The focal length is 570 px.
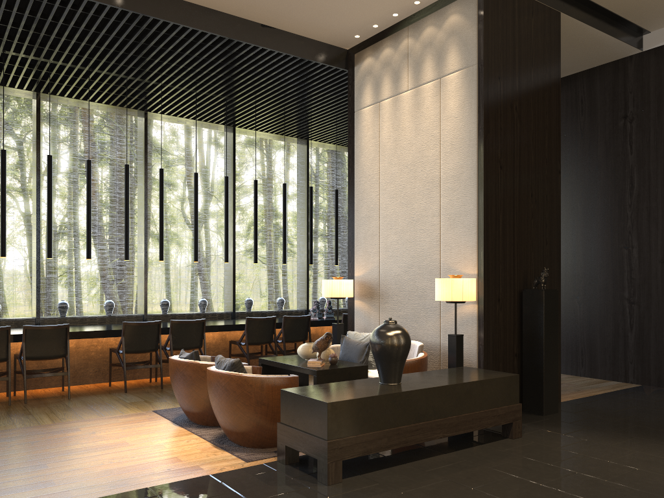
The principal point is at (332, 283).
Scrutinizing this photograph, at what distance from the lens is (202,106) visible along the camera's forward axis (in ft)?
28.9

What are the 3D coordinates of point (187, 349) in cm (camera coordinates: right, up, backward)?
(-184, -85, -728)

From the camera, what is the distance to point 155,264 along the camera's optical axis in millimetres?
9016

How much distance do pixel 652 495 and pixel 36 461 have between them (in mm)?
4072

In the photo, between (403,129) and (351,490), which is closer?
(351,490)

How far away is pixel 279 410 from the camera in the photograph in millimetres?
4341

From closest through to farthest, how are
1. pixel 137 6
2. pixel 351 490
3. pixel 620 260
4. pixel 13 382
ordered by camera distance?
pixel 351 490, pixel 137 6, pixel 13 382, pixel 620 260

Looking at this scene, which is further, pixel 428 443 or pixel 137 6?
pixel 137 6

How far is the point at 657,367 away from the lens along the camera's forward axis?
7.04 meters

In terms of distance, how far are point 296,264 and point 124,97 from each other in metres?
4.01

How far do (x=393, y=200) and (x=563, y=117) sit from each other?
10.9ft

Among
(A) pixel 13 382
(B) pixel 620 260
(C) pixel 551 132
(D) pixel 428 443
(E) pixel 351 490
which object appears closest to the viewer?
(E) pixel 351 490

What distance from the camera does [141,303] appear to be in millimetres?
8972

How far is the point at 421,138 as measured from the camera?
6.12 meters

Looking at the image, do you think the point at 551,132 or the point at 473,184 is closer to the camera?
the point at 473,184

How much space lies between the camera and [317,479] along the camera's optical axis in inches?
145

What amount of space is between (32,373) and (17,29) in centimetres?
371

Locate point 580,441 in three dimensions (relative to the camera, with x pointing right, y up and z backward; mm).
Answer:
(1984, -1271, -4591)

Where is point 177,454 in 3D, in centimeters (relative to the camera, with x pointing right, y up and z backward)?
(-115, -127, -425)

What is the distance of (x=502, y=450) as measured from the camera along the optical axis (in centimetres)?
435

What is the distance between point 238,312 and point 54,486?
633 cm

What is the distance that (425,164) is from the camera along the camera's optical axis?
6.08 meters

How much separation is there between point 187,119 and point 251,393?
6.34 metres
